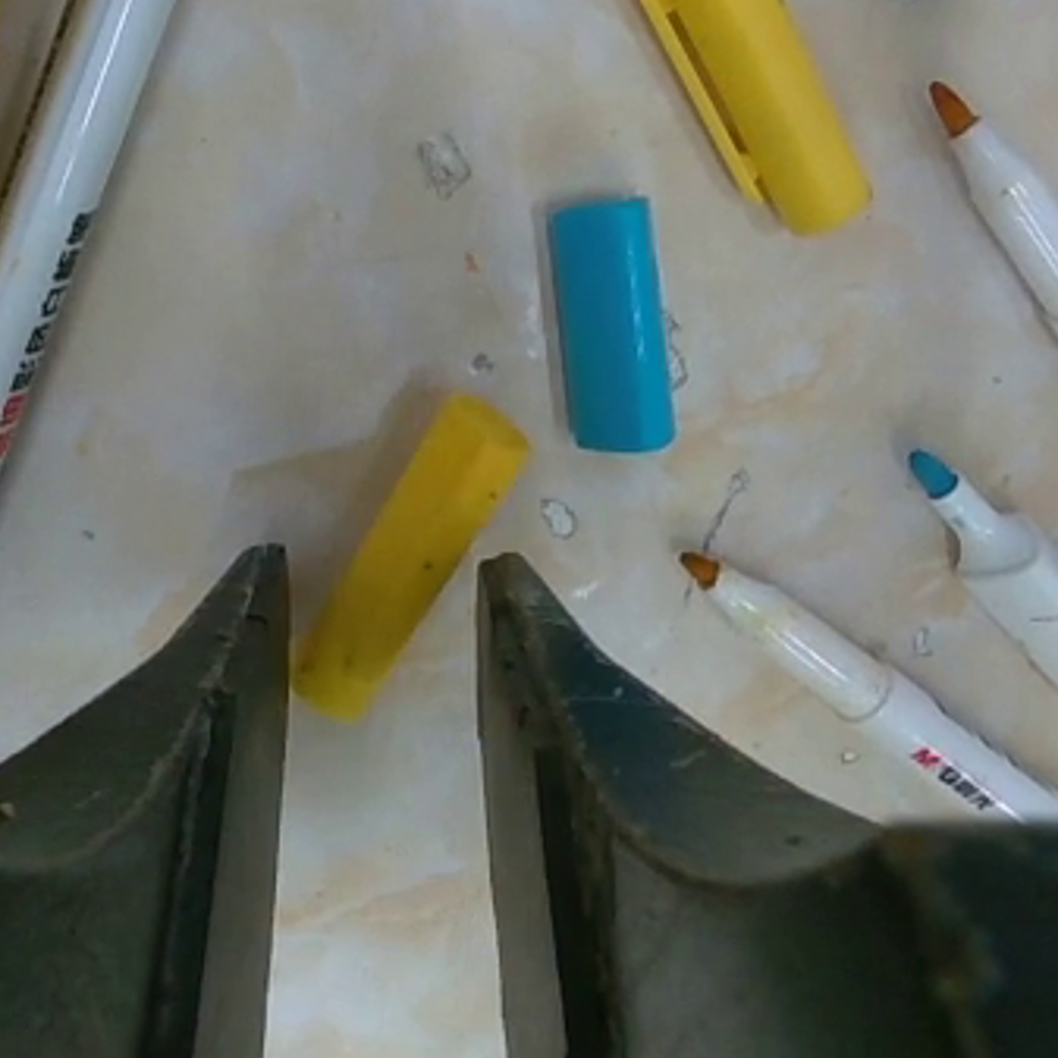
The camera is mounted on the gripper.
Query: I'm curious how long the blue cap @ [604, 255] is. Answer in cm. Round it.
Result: 3 centimetres.
